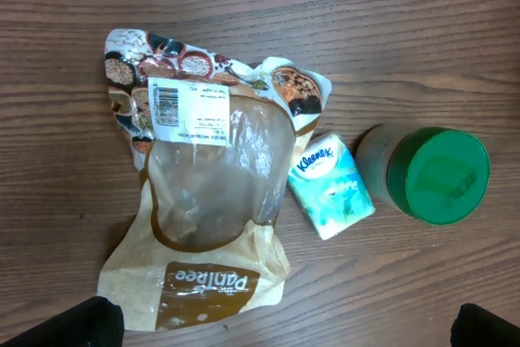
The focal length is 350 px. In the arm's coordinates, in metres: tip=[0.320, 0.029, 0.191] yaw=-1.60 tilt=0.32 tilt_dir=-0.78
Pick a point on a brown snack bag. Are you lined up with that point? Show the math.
Brown snack bag: at (202, 205)
Going straight down, the gripper lands at: (233, 192)
Offset right in the picture ≈ -0.022 m
Offset up in the picture ≈ -0.011 m
Picture right, in the arm's axes = (cos(yaw), sin(yaw)) = (cos(-1.60), sin(-1.60)) = (-0.029, -1.000)
Picture up, in the arm's axes = (-sin(yaw), cos(yaw)) = (1.000, -0.029)
Move = offset right × picture right + offset up × picture up = -0.022 × (-0.029, -1.000) + (-0.011) × (1.000, -0.029) = (-0.010, 0.022) m
Goal = tip + move = (0.320, 0.029) + (-0.010, 0.022) = (0.310, 0.051) m
Distance to move = √((-0.010)² + 0.022²) = 0.024 m
Lined up (within 0.02 m)? 0.024 ≥ 0.02, so no
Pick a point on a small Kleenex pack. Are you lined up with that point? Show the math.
Small Kleenex pack: at (332, 184)
Going straight down, the gripper lands at: (233, 192)
Offset right in the picture ≈ 0.078 m
Offset up in the picture ≈ 0.001 m
Picture right, in the arm's axes = (cos(yaw), sin(yaw)) = (cos(-1.60), sin(-1.60)) = (-0.029, -1.000)
Picture up, in the arm's axes = (-sin(yaw), cos(yaw)) = (1.000, -0.029)
Move = offset right × picture right + offset up × picture up = 0.078 × (-0.029, -1.000) + 0.001 × (1.000, -0.029) = (-0.001, -0.078) m
Goal = tip + move = (0.320, 0.029) + (-0.001, -0.078) = (0.319, -0.049) m
Distance to move = √((-0.001)² + (-0.078)²) = 0.078 m
Lined up (within 0.02 m)? 0.078 ≥ 0.02, so no
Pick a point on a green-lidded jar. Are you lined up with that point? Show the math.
Green-lidded jar: at (434, 176)
Going straight down, the gripper lands at: (233, 192)
Offset right in the picture ≈ 0.130 m
Offset up in the picture ≈ 0.017 m
Picture right, in the arm's axes = (cos(yaw), sin(yaw)) = (cos(-1.60), sin(-1.60)) = (-0.029, -1.000)
Picture up, in the arm's axes = (-sin(yaw), cos(yaw)) = (1.000, -0.029)
Move = offset right × picture right + offset up × picture up = 0.130 × (-0.029, -1.000) + 0.017 × (1.000, -0.029) = (0.013, -0.130) m
Goal = tip + move = (0.320, 0.029) + (0.013, -0.130) = (0.333, -0.101) m
Distance to move = √(0.013² + (-0.130)²) = 0.131 m
Lined up (within 0.02 m)? 0.131 ≥ 0.02, so no
